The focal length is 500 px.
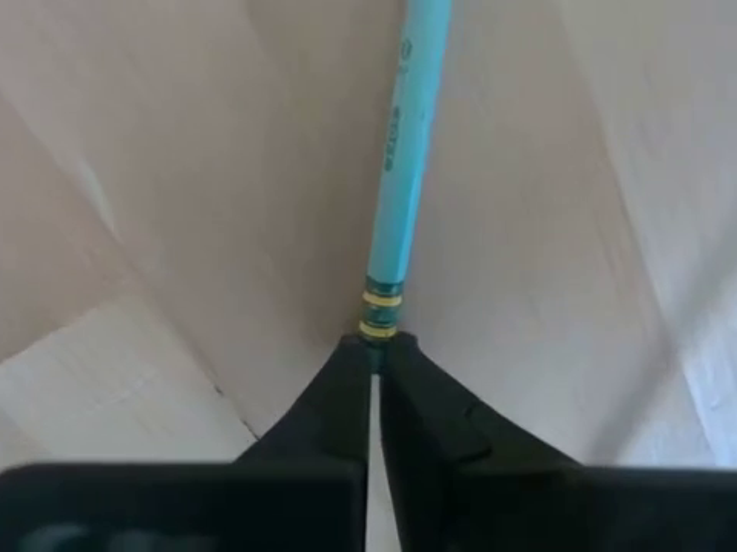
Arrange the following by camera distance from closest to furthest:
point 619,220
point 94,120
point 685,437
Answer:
1. point 94,120
2. point 619,220
3. point 685,437

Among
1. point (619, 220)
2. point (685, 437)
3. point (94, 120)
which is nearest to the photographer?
point (94, 120)

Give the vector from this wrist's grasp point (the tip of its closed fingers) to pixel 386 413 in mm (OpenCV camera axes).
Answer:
(3, 4, -25)

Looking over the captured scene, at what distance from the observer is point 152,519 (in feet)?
0.112

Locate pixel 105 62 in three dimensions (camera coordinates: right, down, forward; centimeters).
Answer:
(-4.7, -3.8, 8.3)

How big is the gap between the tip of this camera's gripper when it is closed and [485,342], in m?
0.026

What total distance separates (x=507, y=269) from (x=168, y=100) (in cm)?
7.5

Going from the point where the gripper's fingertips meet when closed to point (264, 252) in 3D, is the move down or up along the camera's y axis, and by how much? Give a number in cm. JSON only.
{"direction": "up", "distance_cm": 2.4}

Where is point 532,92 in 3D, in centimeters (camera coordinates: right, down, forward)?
(3.0, -3.4, 9.5)

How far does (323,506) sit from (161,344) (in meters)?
0.079

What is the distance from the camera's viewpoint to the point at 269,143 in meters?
0.092

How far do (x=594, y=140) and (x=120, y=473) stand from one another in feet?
0.326

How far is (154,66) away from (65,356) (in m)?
0.063

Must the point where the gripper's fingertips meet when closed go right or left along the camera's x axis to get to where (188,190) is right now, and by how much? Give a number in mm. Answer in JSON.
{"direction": "left", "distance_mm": 35}

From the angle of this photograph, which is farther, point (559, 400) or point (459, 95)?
point (559, 400)

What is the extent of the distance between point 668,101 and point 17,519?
0.385 feet

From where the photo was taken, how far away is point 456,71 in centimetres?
9.2

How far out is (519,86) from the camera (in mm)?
95

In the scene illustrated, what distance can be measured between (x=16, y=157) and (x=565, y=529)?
0.335 feet

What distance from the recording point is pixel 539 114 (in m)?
0.097

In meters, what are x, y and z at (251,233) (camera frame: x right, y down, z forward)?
(-0.024, -0.008, 0.097)

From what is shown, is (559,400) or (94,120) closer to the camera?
(94,120)

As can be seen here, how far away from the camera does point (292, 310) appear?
4.09 inches

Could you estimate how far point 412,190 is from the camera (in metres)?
0.096

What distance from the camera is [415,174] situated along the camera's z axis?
0.095 m

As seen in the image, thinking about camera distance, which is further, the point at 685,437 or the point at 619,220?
the point at 685,437

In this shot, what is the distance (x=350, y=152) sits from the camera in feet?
0.311
